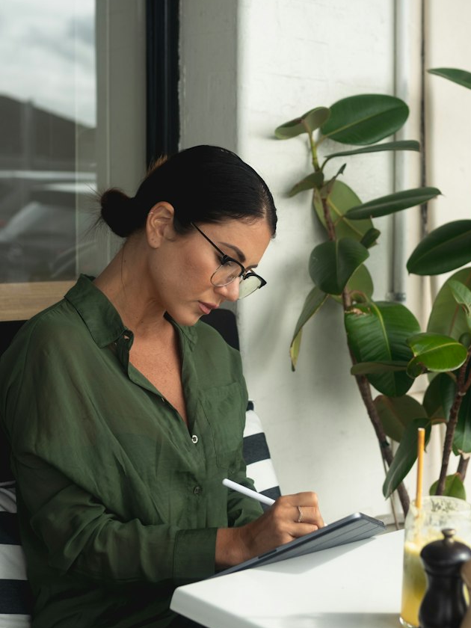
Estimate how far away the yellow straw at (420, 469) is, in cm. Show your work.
Endpoints: (421, 427), (418, 510)
Actual span ≈ 10.0 cm
Span in pixels = sqrt((421 - 418)^2 + (510 - 427)^2) = 83 px
Focal length ≈ 1040 px
Distance = focal length * actual span / span in pixels = 1040 * 10.0 / 83 = 125.3 cm
